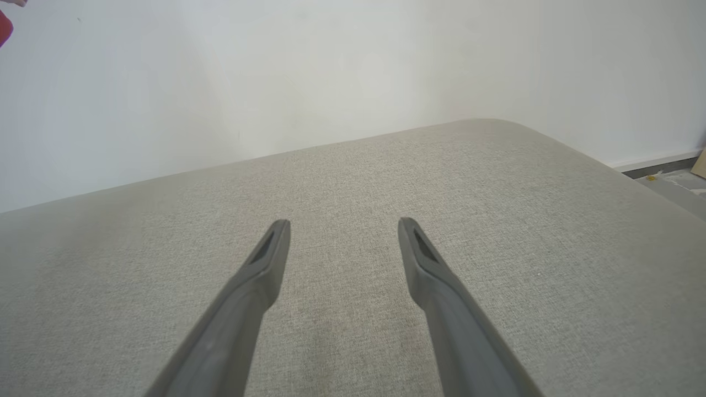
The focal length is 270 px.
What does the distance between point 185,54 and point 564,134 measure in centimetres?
81.8

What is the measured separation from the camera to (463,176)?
0.934 ft

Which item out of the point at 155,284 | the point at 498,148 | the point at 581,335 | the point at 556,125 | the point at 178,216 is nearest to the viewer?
the point at 581,335

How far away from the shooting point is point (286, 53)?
482 millimetres

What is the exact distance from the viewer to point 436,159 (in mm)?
323

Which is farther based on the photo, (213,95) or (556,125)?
(556,125)

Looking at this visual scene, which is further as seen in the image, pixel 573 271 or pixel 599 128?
pixel 599 128

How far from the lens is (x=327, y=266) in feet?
0.68

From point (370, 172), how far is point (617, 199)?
9.27 inches

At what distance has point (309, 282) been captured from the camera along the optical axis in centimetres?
19.9

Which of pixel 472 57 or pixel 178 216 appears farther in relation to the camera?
pixel 472 57

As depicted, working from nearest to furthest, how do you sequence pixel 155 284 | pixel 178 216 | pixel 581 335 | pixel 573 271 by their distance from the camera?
pixel 581 335 → pixel 573 271 → pixel 155 284 → pixel 178 216

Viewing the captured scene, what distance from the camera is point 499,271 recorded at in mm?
189

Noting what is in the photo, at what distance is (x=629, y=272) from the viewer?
17.7 centimetres

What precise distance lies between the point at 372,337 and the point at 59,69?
27.18 inches

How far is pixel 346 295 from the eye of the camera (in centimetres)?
18.7

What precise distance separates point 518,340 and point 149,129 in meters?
0.66

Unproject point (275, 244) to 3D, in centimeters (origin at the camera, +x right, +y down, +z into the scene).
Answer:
(-2.7, 0.9, 9.4)

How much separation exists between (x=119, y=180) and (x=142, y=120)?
0.15 meters

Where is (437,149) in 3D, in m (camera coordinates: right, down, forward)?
(0.107, -0.092, 0.348)

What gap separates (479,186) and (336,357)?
20.9cm

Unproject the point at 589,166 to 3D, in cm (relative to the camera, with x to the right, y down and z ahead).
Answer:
(25.4, -5.8, 28.4)

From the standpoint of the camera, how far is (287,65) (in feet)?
1.61
